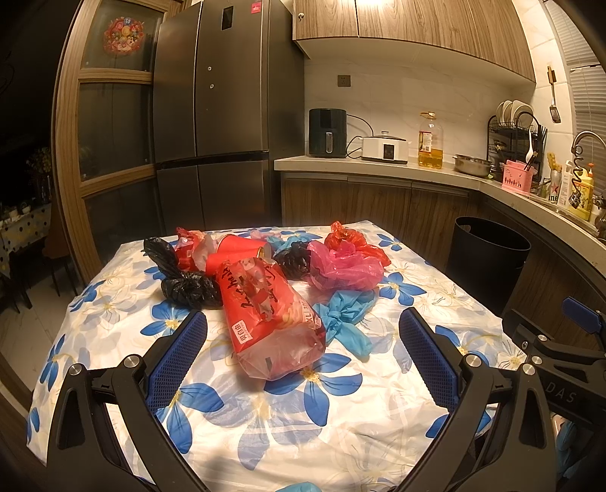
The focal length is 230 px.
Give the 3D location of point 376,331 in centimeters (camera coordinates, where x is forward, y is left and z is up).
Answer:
(29.1, -10.1, -11.3)

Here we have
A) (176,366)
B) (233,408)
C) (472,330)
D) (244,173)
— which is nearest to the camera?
(176,366)

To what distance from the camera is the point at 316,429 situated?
16.8cm

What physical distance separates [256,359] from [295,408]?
0.215 feet

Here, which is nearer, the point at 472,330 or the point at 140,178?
the point at 472,330

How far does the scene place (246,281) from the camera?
0.784 feet

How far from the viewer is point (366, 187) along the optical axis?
1006 millimetres

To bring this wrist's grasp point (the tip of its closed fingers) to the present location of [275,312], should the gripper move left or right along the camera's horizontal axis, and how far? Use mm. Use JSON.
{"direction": "left", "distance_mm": 23}

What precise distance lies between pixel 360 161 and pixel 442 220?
1.721 feet

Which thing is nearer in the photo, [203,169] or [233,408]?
[233,408]

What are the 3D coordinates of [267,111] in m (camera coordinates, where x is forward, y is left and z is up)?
(0.907, 0.149, 0.607)

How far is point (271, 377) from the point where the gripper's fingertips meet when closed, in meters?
0.115

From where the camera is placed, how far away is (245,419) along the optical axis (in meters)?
0.169

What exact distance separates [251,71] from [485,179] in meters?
1.433

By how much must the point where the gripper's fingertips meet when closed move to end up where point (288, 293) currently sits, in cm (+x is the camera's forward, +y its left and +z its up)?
(10.2, 1.3, -1.2)

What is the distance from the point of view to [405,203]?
0.983 meters

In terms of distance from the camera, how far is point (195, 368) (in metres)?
0.211

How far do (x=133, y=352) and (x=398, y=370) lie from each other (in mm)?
324

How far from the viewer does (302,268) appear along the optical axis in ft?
1.261

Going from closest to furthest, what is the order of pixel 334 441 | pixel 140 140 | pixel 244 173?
pixel 334 441, pixel 244 173, pixel 140 140

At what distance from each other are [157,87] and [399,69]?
4.949ft

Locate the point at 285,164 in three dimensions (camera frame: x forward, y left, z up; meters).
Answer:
(1.042, 0.077, 0.388)

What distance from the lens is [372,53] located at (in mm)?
1058

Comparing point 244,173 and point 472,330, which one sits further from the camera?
point 244,173

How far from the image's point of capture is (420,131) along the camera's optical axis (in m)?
1.128

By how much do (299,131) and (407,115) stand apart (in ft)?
2.393

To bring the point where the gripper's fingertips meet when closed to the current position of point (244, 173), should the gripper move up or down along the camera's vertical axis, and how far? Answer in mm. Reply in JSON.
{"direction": "up", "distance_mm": 364}
